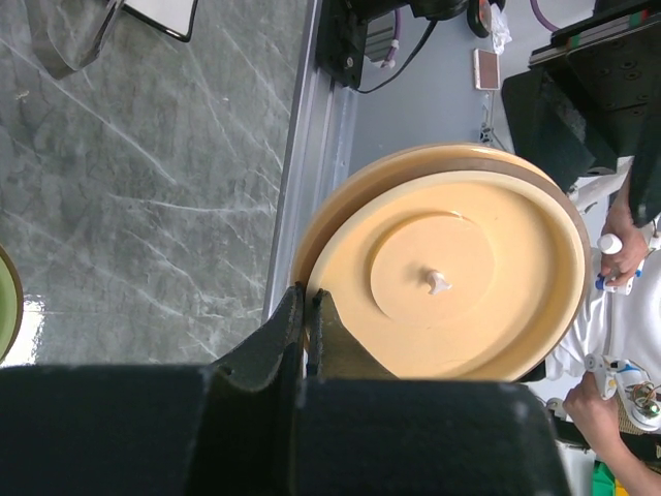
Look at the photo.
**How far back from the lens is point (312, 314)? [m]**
The z-distance from the camera to point (312, 314) is 0.115 meters.

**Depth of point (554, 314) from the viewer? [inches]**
In camera coordinates, point (554, 314) has a depth of 6.0 inches.

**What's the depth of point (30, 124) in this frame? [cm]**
In this image, the depth of point (30, 124) is roughly 22.3 centimeters.

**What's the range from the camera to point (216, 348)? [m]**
Measured from the camera, point (216, 348) is 0.328 meters away.

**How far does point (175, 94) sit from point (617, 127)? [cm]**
As the crow flies, point (617, 127) to point (175, 94) is 28.1 centimeters.

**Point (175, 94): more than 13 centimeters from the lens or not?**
Yes.

